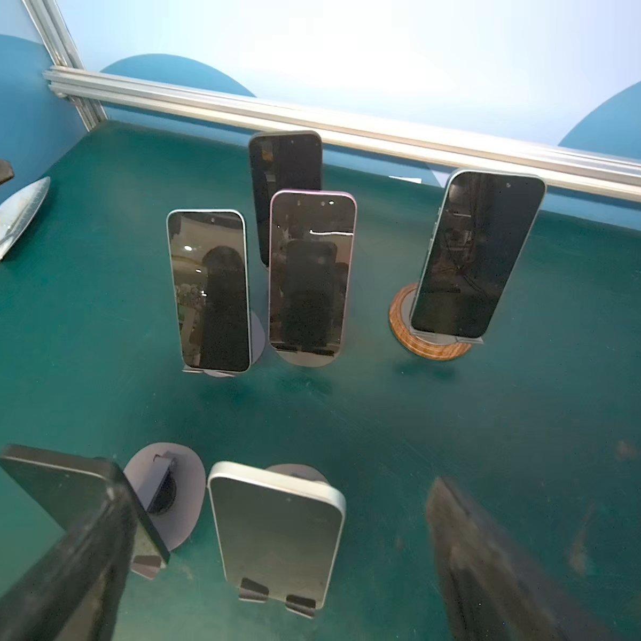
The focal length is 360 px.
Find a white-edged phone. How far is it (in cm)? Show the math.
Pixel: (278, 533)
Opposite edges: (213, 518), (337, 549)
Span in the image = √((337 − 213)² + (549 − 518)²) = 128 px
True span ≈ 7.2 cm
Depth = focal length × true span ÷ span in the image = 360 × 7.2 ÷ 128 = 20.2 cm
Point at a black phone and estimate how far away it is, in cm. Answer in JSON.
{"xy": [59, 471], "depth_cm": 18.7}
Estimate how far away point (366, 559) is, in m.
0.291
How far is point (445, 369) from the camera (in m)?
0.374
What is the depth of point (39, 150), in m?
0.634
